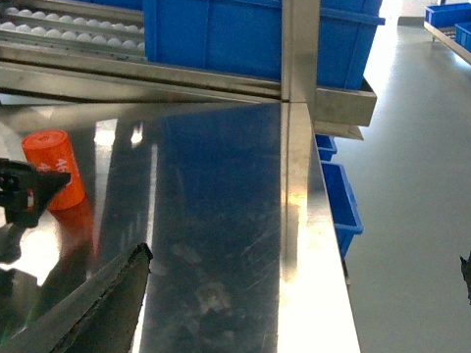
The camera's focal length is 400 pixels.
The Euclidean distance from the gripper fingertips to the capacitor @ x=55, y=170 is 41.0 cm.
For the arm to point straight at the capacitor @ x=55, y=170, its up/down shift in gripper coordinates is 14.7 cm down.
